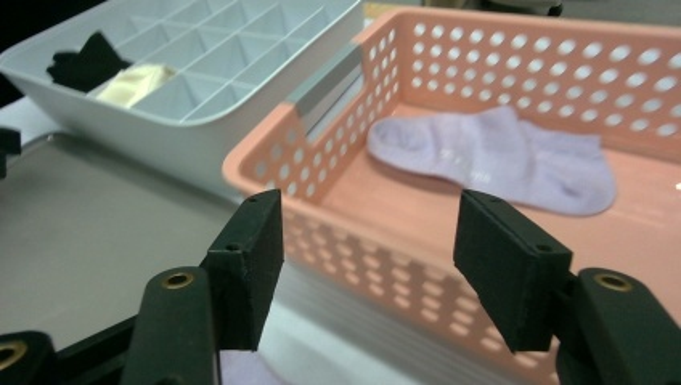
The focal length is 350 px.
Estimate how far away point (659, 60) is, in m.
0.21
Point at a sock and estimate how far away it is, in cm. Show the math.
Pixel: (526, 164)
Opposite edges: (388, 118), (614, 185)
Size in pixels = sqrt((614 - 388)**2 + (185 - 118)**2) = 236 px
Physical size ~ 16.7 cm
Distance from the camera = focal length * physical size / size in pixels = 350 * 16.7 / 236 = 24.8 cm
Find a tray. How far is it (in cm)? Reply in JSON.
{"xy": [241, 47], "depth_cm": 36.5}
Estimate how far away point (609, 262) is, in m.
0.20
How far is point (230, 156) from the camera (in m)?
0.18
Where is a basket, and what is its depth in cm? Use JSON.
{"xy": [585, 76], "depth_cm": 23.7}
